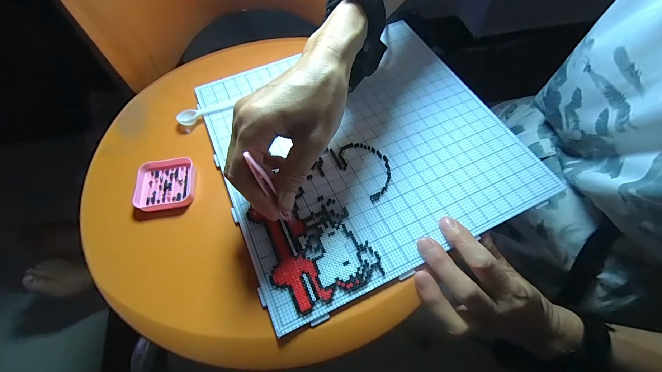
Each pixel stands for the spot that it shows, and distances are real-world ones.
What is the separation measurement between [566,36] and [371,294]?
43.85 inches

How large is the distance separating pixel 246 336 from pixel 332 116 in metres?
0.17

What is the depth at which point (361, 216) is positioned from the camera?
0.812ft

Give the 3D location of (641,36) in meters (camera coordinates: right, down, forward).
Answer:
(0.217, -0.105, 0.198)

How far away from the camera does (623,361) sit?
24.2 centimetres

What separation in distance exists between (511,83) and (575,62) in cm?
83.7

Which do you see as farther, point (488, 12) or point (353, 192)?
point (488, 12)

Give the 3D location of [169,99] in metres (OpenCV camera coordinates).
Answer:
(-0.184, -0.099, 0.321)

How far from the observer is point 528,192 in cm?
25.6

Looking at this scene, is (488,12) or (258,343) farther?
(488,12)

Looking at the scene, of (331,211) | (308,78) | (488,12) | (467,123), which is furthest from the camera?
(488,12)

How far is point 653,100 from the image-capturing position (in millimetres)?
196

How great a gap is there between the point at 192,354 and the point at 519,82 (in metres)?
1.15

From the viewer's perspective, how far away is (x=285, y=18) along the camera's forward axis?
1.315ft

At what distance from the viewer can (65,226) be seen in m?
0.58

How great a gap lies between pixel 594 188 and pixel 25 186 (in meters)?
1.00

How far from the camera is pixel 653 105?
0.20 metres

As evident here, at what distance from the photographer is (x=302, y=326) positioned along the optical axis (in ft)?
0.68

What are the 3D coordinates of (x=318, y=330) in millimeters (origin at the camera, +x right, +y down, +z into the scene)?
(-9, 107, 209)

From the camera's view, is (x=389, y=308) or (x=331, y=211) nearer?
(x=389, y=308)

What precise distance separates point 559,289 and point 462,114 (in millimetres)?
253

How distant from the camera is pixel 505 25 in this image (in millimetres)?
879

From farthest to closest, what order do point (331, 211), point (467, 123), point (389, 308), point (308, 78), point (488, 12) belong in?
1. point (488, 12)
2. point (467, 123)
3. point (331, 211)
4. point (389, 308)
5. point (308, 78)
